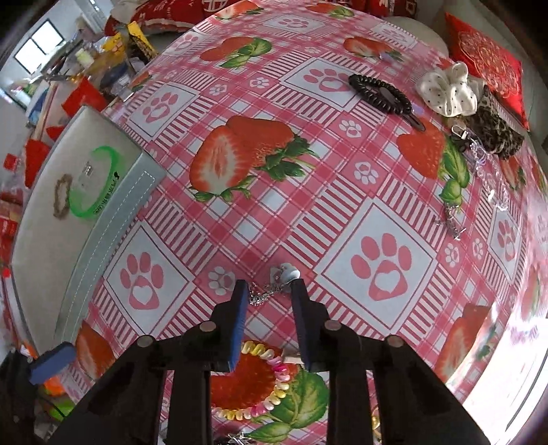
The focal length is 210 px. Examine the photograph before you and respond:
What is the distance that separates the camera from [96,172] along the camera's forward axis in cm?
16.0

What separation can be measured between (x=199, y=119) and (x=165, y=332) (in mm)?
179

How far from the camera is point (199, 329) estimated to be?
2.95 inches

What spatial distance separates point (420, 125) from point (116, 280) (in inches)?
12.10

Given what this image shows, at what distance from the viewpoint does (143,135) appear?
168 mm

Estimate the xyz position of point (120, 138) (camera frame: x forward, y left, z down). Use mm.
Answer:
(147, 139, -89)

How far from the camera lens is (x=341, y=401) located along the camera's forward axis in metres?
0.04

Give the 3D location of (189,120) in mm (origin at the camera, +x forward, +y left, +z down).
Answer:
(164, 72, -104)

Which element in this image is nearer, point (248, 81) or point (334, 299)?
point (334, 299)

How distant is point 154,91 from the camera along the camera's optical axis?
185 millimetres

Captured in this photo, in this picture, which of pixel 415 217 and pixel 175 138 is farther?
pixel 175 138

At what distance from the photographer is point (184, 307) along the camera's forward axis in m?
0.13

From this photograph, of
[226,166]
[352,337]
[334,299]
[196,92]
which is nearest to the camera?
[352,337]

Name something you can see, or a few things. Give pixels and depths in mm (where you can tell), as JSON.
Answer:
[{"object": "brown beaded bracelet", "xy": [62, 200]}, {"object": "grey tray", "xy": [103, 239], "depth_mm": 127}, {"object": "heart charm", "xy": [290, 272], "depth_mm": 130}, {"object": "green bangle", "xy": [99, 185]}, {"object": "pastel coil bracelet", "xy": [271, 387]}, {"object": "black coil tie", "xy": [380, 92]}]

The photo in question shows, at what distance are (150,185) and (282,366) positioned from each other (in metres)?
0.16

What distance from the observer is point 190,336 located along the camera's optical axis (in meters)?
0.07

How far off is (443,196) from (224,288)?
18.6cm

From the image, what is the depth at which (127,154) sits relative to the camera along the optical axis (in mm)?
150
